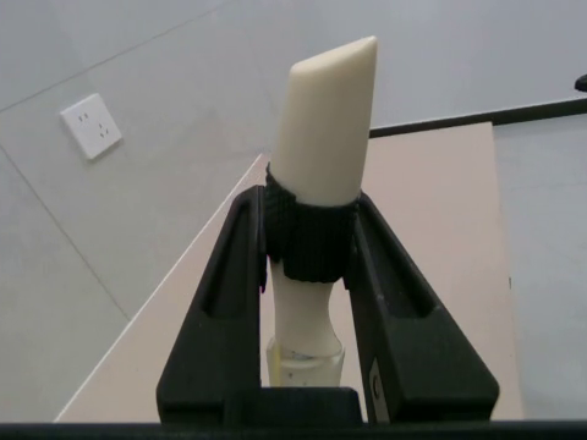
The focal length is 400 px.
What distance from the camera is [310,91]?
86 mm

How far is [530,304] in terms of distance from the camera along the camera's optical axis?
1.383 m

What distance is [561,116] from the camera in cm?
215.8

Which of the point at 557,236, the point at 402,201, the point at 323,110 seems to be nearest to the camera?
the point at 323,110

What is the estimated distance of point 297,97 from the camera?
3.49 inches

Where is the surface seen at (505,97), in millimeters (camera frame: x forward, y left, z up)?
(2124, -1095, 636)

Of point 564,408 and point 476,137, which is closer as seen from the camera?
point 476,137

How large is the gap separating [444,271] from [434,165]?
275 mm

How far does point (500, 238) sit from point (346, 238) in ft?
1.945

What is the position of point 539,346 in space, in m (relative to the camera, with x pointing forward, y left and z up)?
(1.273, -0.769, -0.397)

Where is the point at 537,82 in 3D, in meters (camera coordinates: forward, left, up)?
(2.065, -1.222, 0.691)

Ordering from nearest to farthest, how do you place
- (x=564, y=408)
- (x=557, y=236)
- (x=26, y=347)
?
(x=26, y=347) → (x=564, y=408) → (x=557, y=236)

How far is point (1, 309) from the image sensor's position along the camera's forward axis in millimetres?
493

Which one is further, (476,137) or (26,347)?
(476,137)

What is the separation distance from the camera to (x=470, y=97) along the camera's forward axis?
7.023 feet

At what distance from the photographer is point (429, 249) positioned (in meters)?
0.653

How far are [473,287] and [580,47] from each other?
6.468ft

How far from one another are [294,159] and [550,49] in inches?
93.22

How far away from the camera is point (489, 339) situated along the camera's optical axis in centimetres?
49.4

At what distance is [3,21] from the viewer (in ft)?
1.619

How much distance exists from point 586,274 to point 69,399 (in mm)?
1620

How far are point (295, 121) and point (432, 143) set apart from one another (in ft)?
2.766
